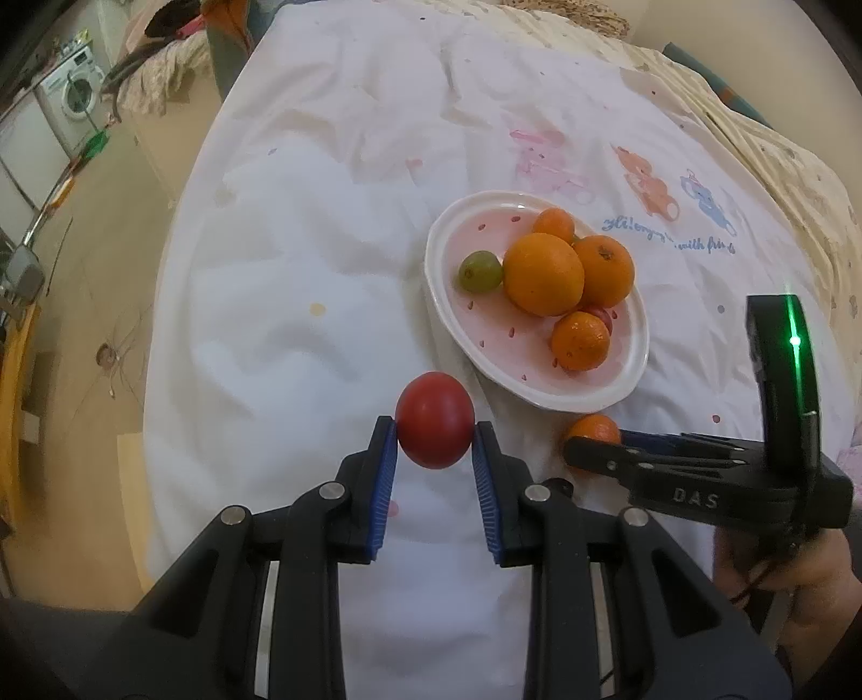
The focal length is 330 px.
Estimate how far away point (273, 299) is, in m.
0.19
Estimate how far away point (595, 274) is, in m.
0.23
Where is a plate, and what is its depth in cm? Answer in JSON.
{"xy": [501, 338], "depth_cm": 23.3}
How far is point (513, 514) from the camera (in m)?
0.07
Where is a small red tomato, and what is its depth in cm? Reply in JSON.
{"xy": [435, 417], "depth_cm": 12.1}
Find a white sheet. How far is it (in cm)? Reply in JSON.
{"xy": [366, 115], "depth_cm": 28.8}
